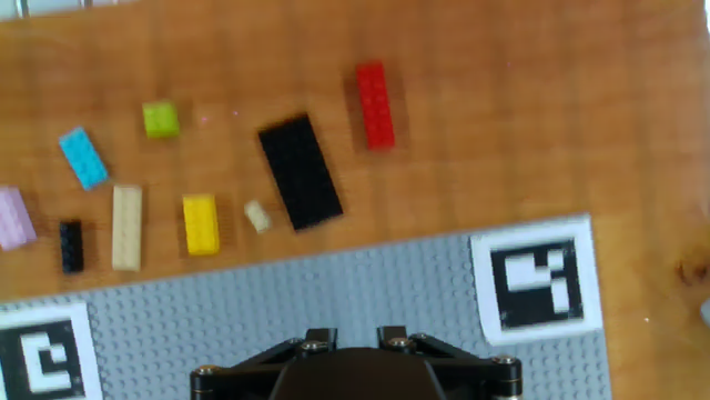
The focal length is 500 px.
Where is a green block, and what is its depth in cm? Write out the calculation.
Pixel: (159, 111)
Opposite edges: (158, 102), (163, 137)
Apparent size = √((163 - 158)² + (137 - 102)²) = 35 px
Physical size ≈ 2.2 cm
Distance = focal length × physical size / apparent size = 500 × 2.2 / 35 = 31.4 cm
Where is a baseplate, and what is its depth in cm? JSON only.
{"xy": [179, 323], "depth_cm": 33.6}
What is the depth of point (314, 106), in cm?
32.8
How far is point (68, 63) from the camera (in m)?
0.332
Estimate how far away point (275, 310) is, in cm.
33.2
